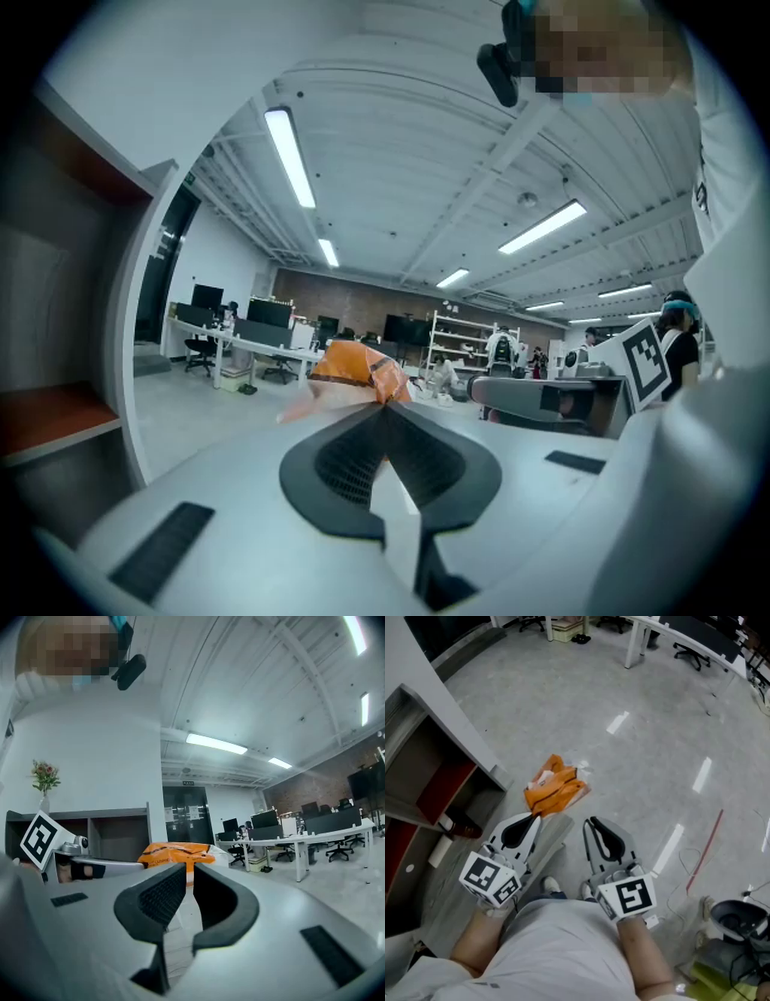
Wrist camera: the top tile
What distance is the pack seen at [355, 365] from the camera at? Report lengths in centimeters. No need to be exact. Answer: 12 centimeters
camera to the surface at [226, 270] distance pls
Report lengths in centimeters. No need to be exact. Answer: 313 centimeters
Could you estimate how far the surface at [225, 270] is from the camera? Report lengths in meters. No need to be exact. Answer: 3.09 meters
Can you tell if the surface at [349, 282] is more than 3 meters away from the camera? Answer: yes
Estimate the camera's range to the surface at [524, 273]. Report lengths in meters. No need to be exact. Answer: 3.19 meters
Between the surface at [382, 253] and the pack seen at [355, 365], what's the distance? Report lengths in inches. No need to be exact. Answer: 167 inches
